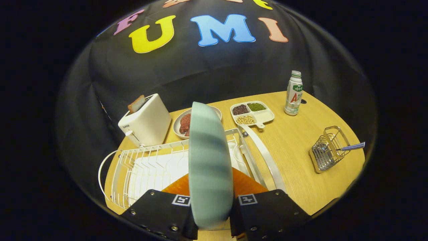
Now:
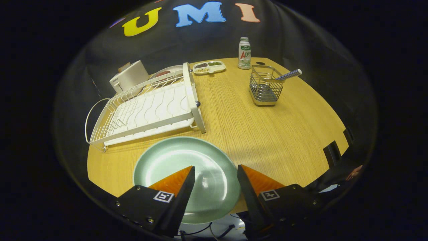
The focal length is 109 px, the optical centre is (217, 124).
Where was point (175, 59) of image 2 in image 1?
[202, 93]
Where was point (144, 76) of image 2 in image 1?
[165, 117]
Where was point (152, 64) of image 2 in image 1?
[173, 95]
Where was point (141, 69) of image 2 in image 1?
[160, 108]
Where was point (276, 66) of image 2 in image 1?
[318, 105]
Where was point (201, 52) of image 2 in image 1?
[233, 84]
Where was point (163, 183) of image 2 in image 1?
on the gripper
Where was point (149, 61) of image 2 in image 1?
[170, 91]
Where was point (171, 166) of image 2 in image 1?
out of view
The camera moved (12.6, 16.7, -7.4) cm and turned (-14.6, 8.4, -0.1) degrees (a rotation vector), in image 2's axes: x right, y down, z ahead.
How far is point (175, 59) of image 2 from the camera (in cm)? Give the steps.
In image 1: (202, 93)
Lens distortion: too large to triangulate
Depth: about 61.8 cm
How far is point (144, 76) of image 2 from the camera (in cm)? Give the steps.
In image 1: (165, 117)
Lens distortion: too large to triangulate
Depth: about 44.4 cm
